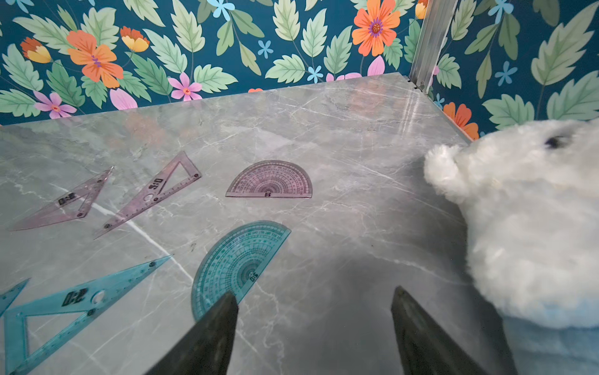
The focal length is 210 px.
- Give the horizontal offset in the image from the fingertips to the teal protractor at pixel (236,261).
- Should be 6.9cm left.
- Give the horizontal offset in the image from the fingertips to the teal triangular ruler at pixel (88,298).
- Should be 19.2cm left.
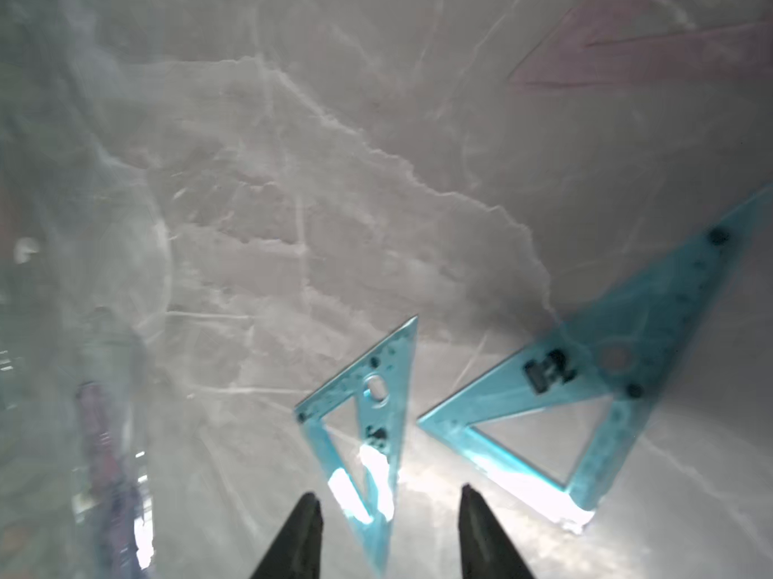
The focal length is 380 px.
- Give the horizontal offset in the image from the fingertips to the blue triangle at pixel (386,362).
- Should be 0.2cm right.
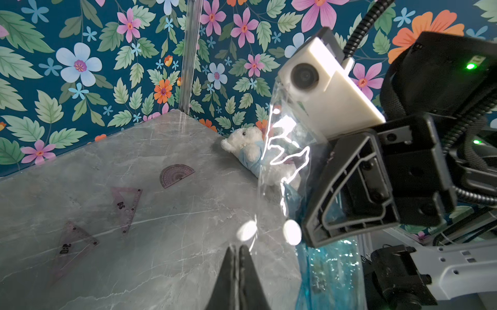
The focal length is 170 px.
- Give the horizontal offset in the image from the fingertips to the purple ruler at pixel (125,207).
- Should be 25.3cm left.
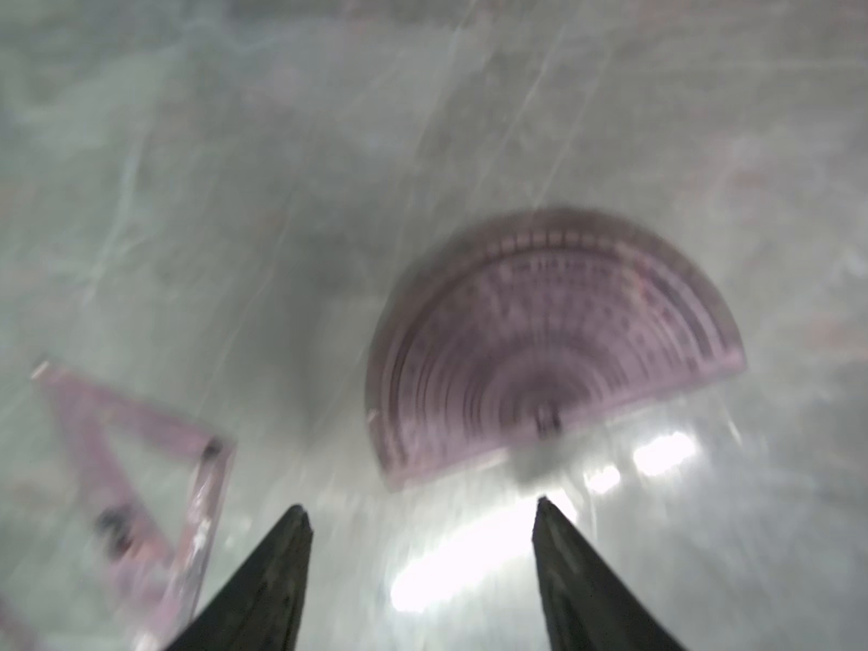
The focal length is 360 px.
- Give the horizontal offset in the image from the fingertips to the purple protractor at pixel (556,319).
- Should be 3.9cm right.
